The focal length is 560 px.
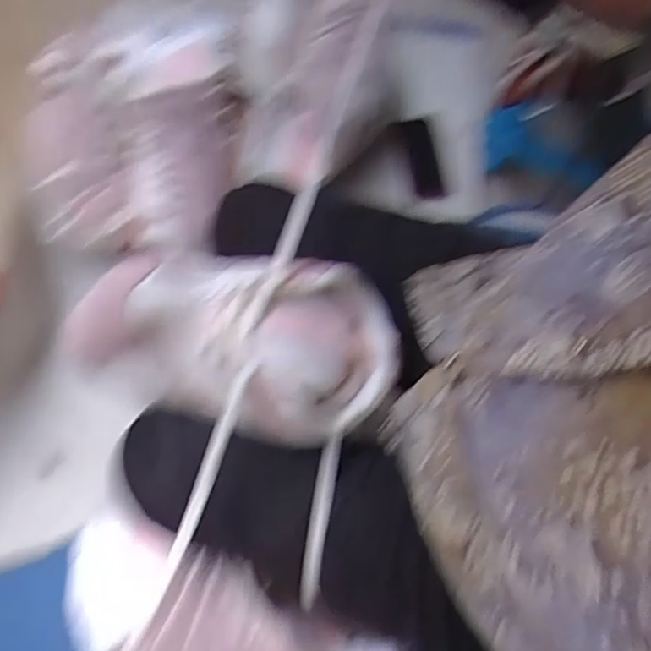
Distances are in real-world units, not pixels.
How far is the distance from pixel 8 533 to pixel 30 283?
39.0 cm

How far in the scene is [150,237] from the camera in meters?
0.90

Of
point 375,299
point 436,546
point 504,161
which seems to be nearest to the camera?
point 436,546

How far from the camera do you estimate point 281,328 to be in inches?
16.13

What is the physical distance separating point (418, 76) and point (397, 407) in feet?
2.61

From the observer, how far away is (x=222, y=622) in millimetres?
629

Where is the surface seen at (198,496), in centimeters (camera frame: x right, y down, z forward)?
(-8.5, 11.5, 37.5)

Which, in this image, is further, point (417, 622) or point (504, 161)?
point (504, 161)

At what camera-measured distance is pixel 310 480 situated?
1.401 feet

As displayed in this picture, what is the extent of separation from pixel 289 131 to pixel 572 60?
0.45 metres

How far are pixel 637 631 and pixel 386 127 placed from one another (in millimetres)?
930

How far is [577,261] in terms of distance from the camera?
29.6 centimetres

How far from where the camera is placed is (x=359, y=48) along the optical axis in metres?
0.95

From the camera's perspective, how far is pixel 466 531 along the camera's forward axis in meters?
0.36

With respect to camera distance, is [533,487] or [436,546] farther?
[436,546]

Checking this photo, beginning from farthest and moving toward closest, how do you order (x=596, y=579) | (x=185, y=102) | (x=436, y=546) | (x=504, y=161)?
(x=504, y=161) → (x=185, y=102) → (x=436, y=546) → (x=596, y=579)

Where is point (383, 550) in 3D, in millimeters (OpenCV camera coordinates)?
(43, 167, 416)

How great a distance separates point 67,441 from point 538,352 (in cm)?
82.1

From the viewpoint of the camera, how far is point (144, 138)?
89.3 cm

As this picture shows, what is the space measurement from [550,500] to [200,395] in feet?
0.85

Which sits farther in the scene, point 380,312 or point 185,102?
point 185,102

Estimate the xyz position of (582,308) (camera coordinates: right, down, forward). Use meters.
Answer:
(0.129, -0.009, 0.282)

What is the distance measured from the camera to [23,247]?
1258 mm
